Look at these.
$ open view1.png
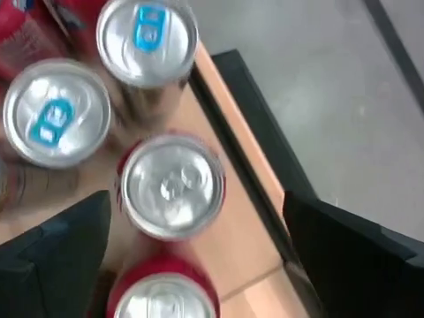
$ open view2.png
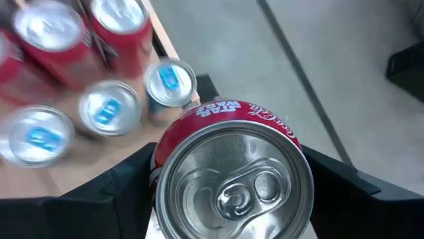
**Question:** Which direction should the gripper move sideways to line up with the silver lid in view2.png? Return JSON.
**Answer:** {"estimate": "left"}

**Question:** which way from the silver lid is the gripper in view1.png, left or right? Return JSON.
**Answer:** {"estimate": "right"}

